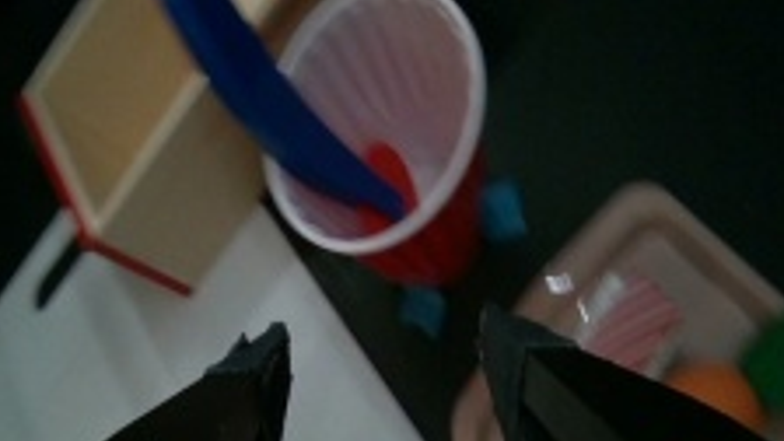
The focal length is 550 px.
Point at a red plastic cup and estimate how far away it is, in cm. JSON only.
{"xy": [383, 96], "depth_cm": 28.7}
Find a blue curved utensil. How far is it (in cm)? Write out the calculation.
Pixel: (243, 75)
Endpoints: (239, 117), (288, 78)
Apparent span = √((288 - 239)² + (117 - 78)²) = 63 px
Physical span ≈ 2.5 cm
Distance = focal length · physical span / apparent span = 550 · 2.5 / 63 = 21.8 cm
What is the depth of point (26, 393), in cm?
41.2
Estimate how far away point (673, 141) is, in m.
0.288
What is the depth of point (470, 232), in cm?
26.9
